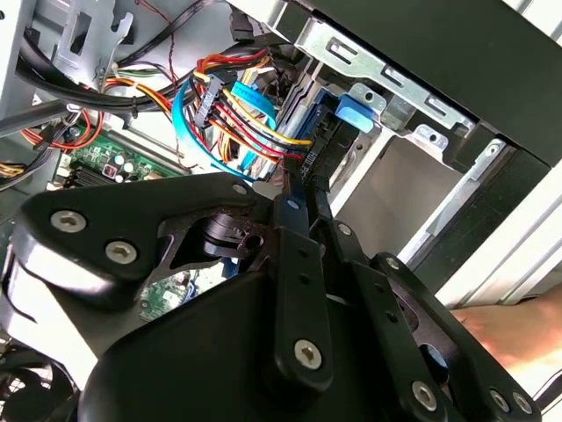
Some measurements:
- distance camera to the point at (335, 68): 136 millimeters
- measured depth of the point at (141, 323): 69 millimeters
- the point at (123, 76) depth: 267 millimeters
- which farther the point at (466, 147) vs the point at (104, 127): The point at (104, 127)
